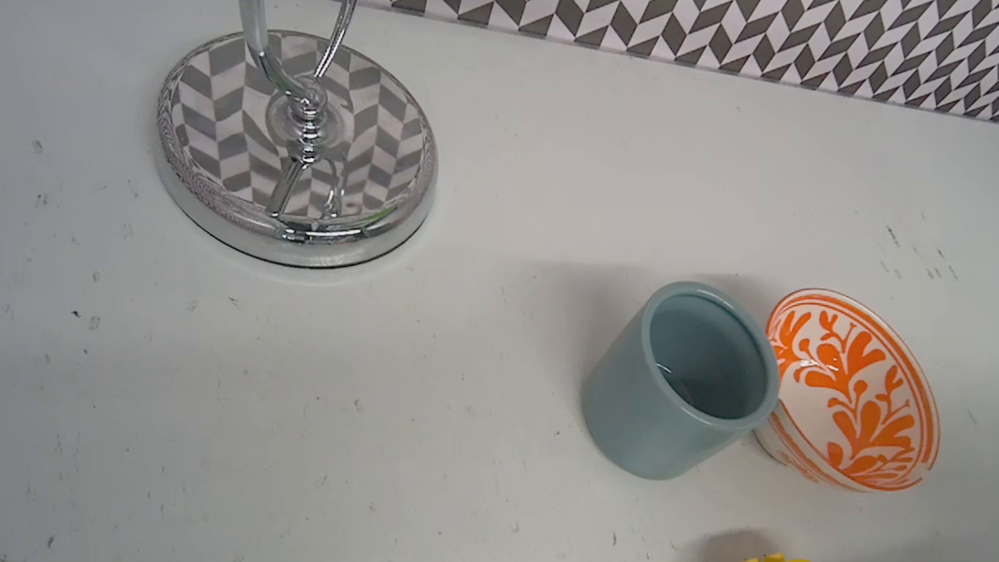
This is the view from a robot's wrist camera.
To spot the orange-patterned bowl at column 849, row 427 near the beginning of an edge-to-edge sweep of the photo, should the sweep begin at the right or left edge?
=> Right
To get the orange-patterned bowl at column 849, row 427 out of the picture by the longest sideways route, do I slide it left or right?
=> Left
